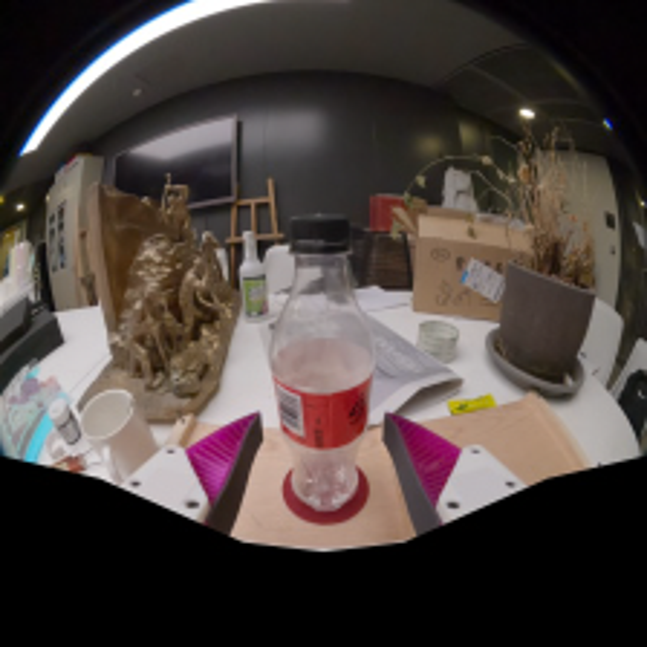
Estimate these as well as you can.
A hand reaching in from which edge of the photo is less likely to knock the white mug at pixel column 131, row 440, left or right?
right
Which statement about distance from the camera is false: the bottle at pixel column 322, row 359 is nearer or the white mug at pixel column 131, row 440 is nearer?
the white mug is nearer
Counting sideways only, which of the white mug at pixel column 131, row 440 or the bottle at pixel column 322, row 359 sits farther from the left side of the frame?
the bottle
